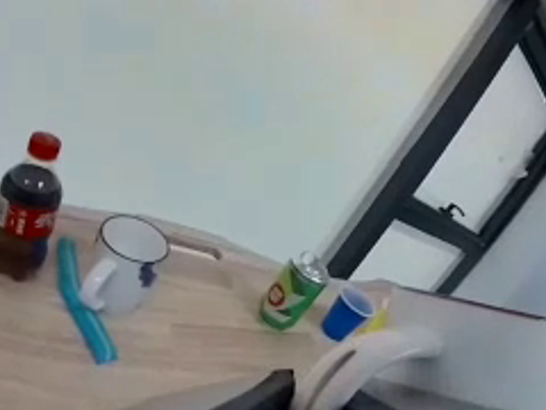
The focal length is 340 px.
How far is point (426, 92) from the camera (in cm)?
111.6
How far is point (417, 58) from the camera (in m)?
1.026
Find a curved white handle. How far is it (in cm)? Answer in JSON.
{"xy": [358, 361], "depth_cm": 9.3}
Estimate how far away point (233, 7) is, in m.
0.731
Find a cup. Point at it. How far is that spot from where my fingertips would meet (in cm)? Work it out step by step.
Where the fingertips would meet: at (324, 364), depth ≈ 11.0 cm
Cup: at (121, 279), depth ≈ 32.1 cm
Ahead = object depth - fingertip depth = 32.1 - 11.0 = 21.1 cm
Right of the fingertips ≈ -18.9 cm
Down from the fingertips ≈ 2.1 cm
Straight-line distance = √(ahead² + right² + down²) = √(21.1² + (-18.9)² + 2.1²) = 28.4 cm
